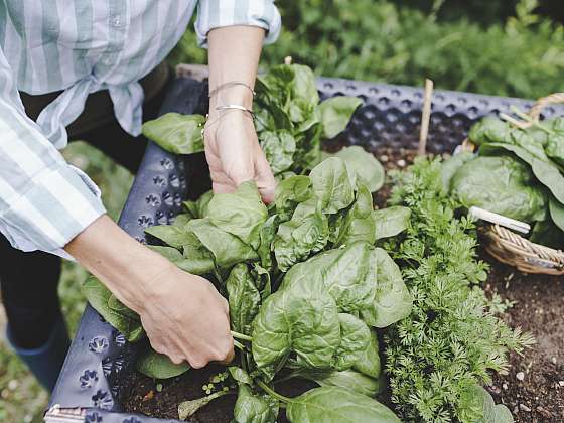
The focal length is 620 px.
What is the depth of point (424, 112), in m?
1.37
